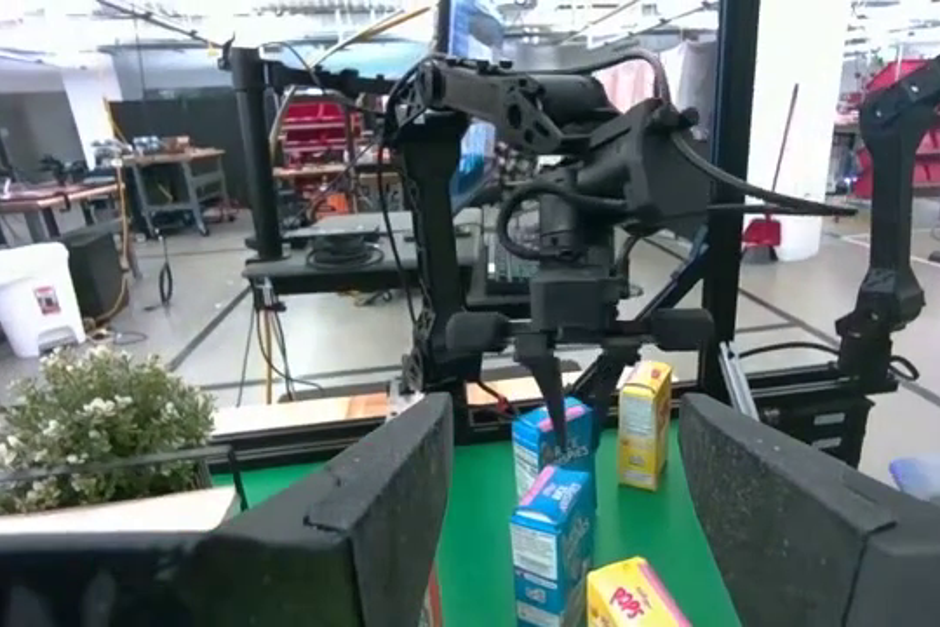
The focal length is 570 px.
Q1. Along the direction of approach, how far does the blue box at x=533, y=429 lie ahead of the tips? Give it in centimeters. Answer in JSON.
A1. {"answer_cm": 36}

